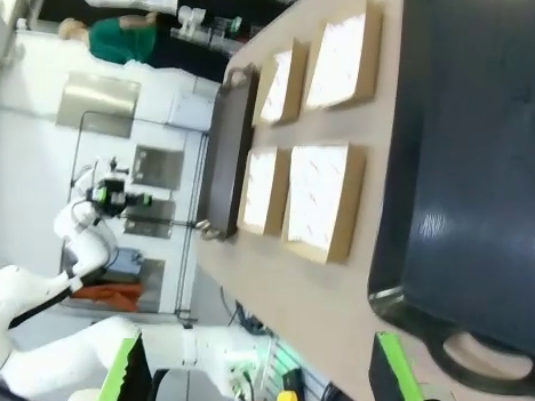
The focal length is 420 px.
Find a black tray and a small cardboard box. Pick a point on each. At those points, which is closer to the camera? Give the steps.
Black tray: at (231, 168), depth ≈ 91.0 cm
Small cardboard box: at (266, 170), depth ≈ 69.1 cm
Compare the depths: 69.1 < 91.0
Answer: small cardboard box
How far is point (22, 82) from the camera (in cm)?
353.4
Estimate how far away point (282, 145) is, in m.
0.683
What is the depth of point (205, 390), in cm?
356.7
